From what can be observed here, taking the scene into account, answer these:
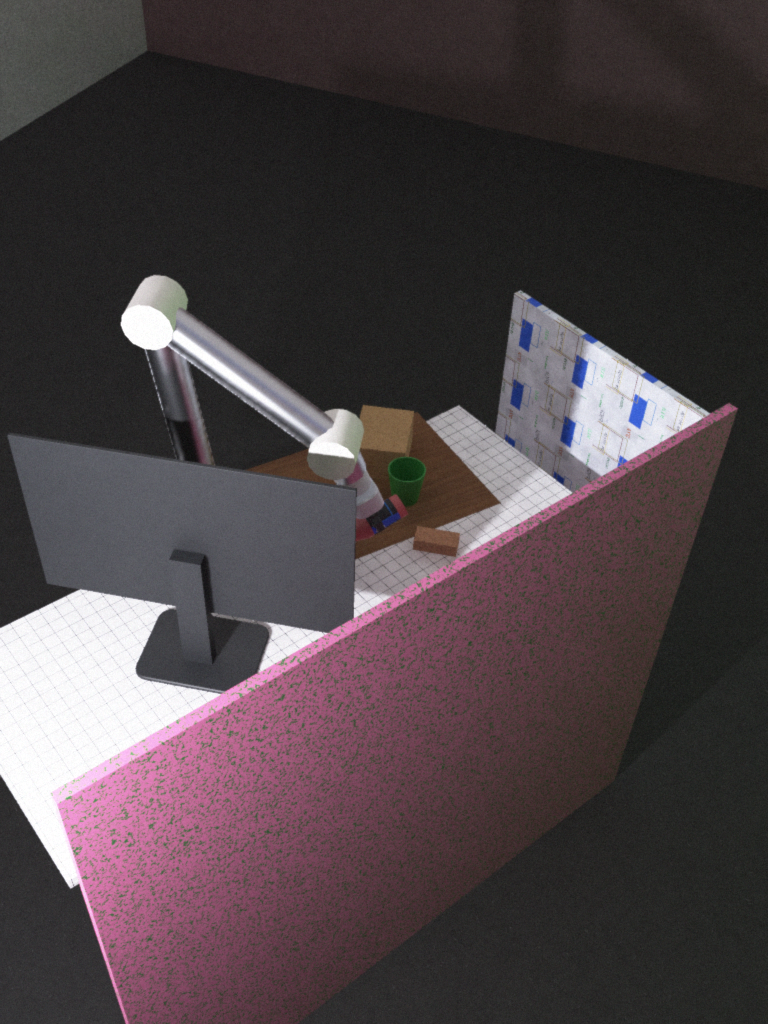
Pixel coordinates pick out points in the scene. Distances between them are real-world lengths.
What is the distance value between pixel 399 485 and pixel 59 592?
1342 millimetres

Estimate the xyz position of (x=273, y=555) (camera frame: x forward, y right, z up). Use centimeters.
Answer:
(181.0, -18.4, -7.2)

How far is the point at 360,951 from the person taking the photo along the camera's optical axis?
230.8 centimetres

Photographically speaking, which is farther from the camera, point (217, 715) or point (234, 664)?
point (234, 664)

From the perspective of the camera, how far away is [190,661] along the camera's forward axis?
79.29 inches

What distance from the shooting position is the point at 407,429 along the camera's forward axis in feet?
7.879

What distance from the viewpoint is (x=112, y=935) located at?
1.597m

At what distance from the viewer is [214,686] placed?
1.975 metres

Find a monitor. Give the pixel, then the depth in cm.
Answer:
(192, 550), 184.2 cm

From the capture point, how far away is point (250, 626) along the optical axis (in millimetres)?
2079

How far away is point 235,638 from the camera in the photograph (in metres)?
2.057

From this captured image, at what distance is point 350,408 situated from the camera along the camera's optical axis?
382.8cm

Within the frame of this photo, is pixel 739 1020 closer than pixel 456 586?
No

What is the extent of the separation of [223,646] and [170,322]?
65.6cm

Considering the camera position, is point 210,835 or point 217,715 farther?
point 210,835

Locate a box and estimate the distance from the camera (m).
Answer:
[385, 438], 2.377 m

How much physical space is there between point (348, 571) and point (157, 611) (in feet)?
1.643

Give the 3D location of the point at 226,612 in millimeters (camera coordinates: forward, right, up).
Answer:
(1938, -281, -179)

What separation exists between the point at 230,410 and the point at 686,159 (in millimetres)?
2766
